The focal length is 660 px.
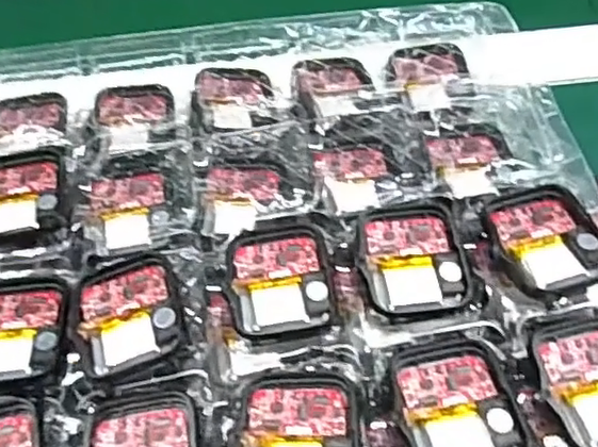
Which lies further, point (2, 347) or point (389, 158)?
point (389, 158)

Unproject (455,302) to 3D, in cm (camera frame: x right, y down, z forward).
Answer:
(5.5, 2.8, 23.7)

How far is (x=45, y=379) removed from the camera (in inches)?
8.84

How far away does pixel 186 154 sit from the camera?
282 mm

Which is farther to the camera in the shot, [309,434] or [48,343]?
[48,343]

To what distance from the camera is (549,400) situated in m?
0.214

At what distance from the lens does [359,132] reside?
0.945 ft

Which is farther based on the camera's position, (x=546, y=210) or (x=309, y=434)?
(x=546, y=210)

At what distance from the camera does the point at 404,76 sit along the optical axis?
12.35 inches

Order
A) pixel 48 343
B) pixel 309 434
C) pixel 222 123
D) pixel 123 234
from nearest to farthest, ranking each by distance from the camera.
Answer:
1. pixel 309 434
2. pixel 48 343
3. pixel 123 234
4. pixel 222 123

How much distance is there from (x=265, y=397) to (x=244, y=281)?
4.4 centimetres

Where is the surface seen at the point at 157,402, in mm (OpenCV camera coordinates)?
(-47, 59, 223)

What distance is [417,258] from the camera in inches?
9.69

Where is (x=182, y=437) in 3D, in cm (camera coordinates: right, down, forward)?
(-3.7, 6.8, 21.6)

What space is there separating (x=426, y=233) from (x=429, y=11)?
13.1 cm

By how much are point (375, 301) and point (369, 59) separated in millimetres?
133

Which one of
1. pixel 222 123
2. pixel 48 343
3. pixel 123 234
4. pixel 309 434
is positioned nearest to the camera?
pixel 309 434

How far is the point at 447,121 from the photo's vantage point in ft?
0.944

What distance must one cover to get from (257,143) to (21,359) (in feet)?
0.416

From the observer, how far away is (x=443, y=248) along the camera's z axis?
24.7 centimetres

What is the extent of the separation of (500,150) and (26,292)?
20.3 centimetres

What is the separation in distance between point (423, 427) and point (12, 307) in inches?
5.94

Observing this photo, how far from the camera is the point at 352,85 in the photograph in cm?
31.5
